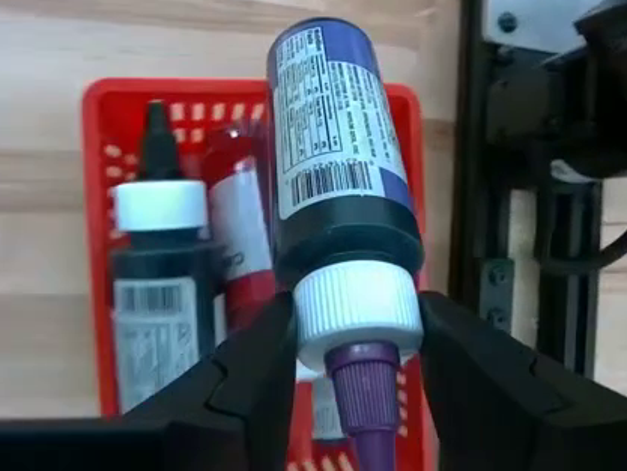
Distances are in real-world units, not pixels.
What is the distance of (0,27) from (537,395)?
0.739 feet

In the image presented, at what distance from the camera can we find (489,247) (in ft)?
0.751

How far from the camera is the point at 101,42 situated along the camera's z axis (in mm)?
202

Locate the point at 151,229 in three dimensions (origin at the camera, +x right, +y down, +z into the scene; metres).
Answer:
(-0.049, -0.002, 0.148)

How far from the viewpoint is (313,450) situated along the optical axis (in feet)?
0.589

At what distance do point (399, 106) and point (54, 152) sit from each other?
0.455 ft

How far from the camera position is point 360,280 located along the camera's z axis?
93 millimetres

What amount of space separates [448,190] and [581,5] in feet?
0.351

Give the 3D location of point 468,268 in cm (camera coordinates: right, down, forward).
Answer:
(7.3, 1.5, 22.7)

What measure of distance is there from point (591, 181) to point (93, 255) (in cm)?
20.6

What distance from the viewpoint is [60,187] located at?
0.657ft

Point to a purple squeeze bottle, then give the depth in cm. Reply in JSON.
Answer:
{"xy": [342, 136], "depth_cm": 10.4}

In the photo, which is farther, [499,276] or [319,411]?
[499,276]

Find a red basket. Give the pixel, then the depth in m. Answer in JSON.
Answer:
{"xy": [101, 136], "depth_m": 0.153}

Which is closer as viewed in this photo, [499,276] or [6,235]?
[6,235]

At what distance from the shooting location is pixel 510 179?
0.223 m

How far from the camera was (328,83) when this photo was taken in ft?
0.370

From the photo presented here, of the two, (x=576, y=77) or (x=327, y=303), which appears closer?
(x=327, y=303)

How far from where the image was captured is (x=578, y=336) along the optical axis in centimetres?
24.5
